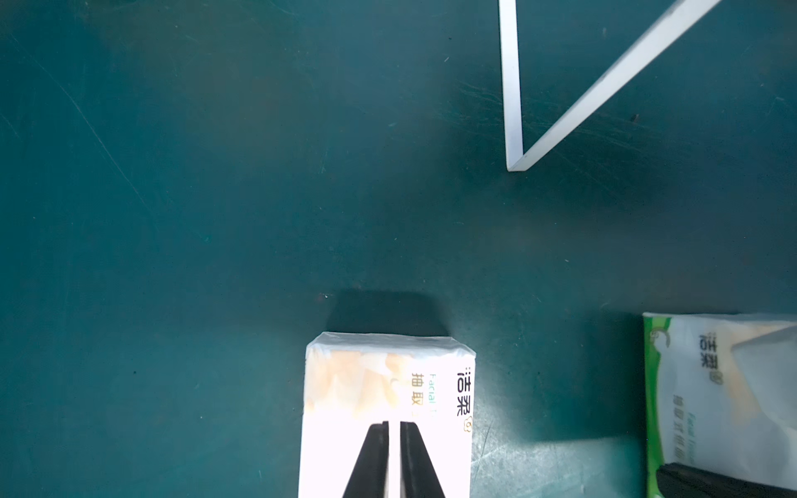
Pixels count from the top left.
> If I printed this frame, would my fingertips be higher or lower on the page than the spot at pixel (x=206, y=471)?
In the frame, the fingertips appear higher than the spot at pixel (x=206, y=471).
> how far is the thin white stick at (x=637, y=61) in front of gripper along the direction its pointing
About 5.1 centimeters along the axis.
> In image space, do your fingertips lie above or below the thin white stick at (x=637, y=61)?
In the image, the fingertips are below the thin white stick at (x=637, y=61).
